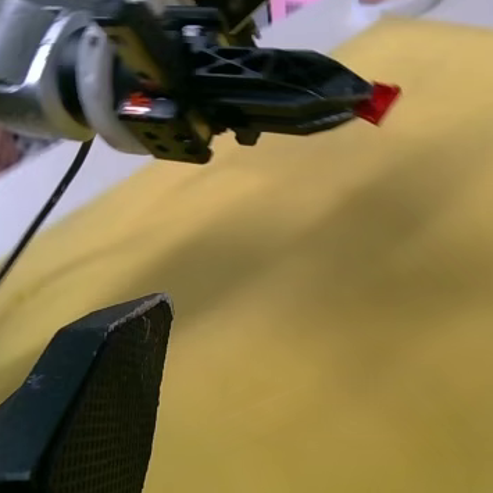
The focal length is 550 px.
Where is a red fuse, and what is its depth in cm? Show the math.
Position in the image: (372, 109)
Edge pixels: (365, 118), (390, 85)
Apparent size = √((390 − 365)² + (118 − 85)²) = 41 px
Real size ≈ 1.7 cm
Depth = focal length × real size / apparent size = 550 × 1.7 / 41 = 22.8 cm
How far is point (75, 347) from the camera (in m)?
0.07
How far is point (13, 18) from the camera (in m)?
0.26
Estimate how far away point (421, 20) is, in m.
0.54
